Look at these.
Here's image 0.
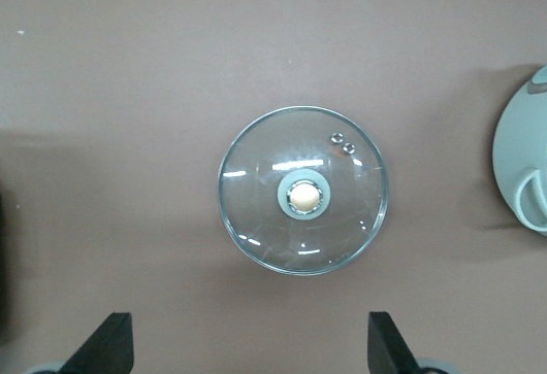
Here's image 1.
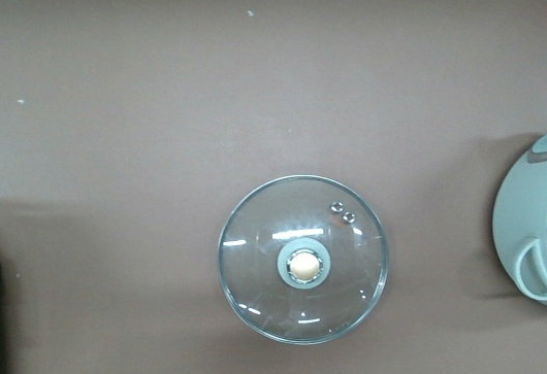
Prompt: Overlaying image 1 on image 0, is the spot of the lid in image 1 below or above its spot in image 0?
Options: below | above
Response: below

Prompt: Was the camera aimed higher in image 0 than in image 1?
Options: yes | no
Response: no

